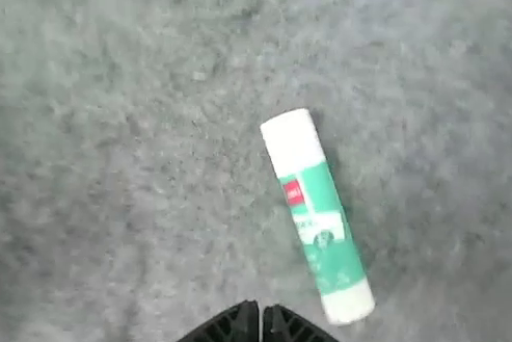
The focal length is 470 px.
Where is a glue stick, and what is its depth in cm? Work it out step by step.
Position in the image: (316, 215)
Edge pixels: (282, 113), (355, 320)
Size in pixels = √((355 − 282)² + (320 − 113)²) = 219 px
Physical size ≈ 8.3 cm
Distance = focal length × physical size / size in pixels = 470 × 8.3 / 219 = 17.8 cm
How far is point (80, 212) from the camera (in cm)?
18.2
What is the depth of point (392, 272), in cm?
19.4
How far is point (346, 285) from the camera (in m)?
0.177
